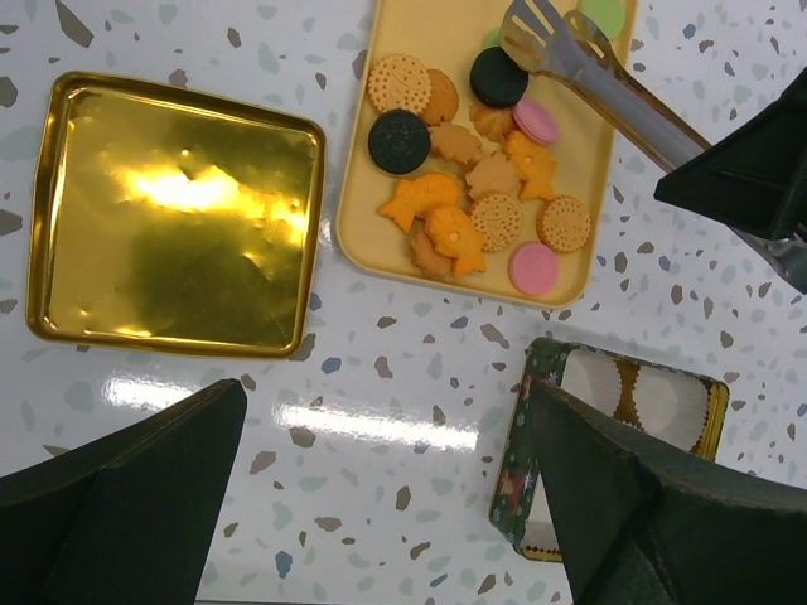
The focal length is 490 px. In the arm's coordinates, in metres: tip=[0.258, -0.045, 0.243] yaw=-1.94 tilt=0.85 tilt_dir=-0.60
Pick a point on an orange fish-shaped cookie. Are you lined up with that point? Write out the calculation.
Orange fish-shaped cookie: at (433, 189)
Going straight down, the gripper lands at: (316, 331)
Gap right in the image ~ 0.084 m
Gap up in the image ~ 0.108 m
Image right, in the arm's axes = (cos(yaw), sin(yaw)) = (cos(-1.94), sin(-1.94)) = (-0.361, -0.933)
Image up, in the arm's axes = (-sin(yaw), cos(yaw)) = (0.933, -0.361)
Move = gap right * image right + gap up * image up = 0.084 * (-0.361, -0.933) + 0.108 * (0.933, -0.361) = (0.070, -0.117) m
Goal = tip + move = (0.258, -0.045) + (0.070, -0.117) = (0.328, -0.162) m
Distance to move = sqrt(0.070**2 + (-0.117)**2) = 0.136 m
Lined up (within 0.02 m)? 0.136 >= 0.02, so no
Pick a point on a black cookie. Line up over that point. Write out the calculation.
Black cookie: at (499, 82)
Going straight down, the gripper lands at: (316, 331)
Gap right in the image ~ 0.135 m
Gap up in the image ~ 0.192 m
Image right, in the arm's axes = (cos(yaw), sin(yaw)) = (cos(-1.94), sin(-1.94)) = (-0.361, -0.933)
Image up, in the arm's axes = (-sin(yaw), cos(yaw)) = (0.933, -0.361)
Move = gap right * image right + gap up * image up = 0.135 * (-0.361, -0.933) + 0.192 * (0.933, -0.361) = (0.130, -0.195) m
Goal = tip + move = (0.258, -0.045) + (0.130, -0.195) = (0.388, -0.240) m
Distance to move = sqrt(0.130**2 + (-0.195)**2) = 0.234 m
Lined up already (within 0.02 m)? 0.234 >= 0.02, so no
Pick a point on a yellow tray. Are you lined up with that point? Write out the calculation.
Yellow tray: at (178, 195)
Going straight down, the gripper lands at: (316, 331)
Gap right in the image ~ -0.096 m
Gap up in the image ~ 0.095 m
Image right, in the arm's axes = (cos(yaw), sin(yaw)) = (cos(-1.94), sin(-1.94)) = (-0.361, -0.933)
Image up, in the arm's axes = (-sin(yaw), cos(yaw)) = (0.933, -0.361)
Move = gap right * image right + gap up * image up = -0.096 * (-0.361, -0.933) + 0.095 * (0.933, -0.361) = (0.123, 0.055) m
Goal = tip + move = (0.258, -0.045) + (0.123, 0.055) = (0.381, 0.010) m
Distance to move = sqrt(0.123**2 + 0.055**2) = 0.135 m
Lined up (within 0.02 m)? 0.135 >= 0.02, so no
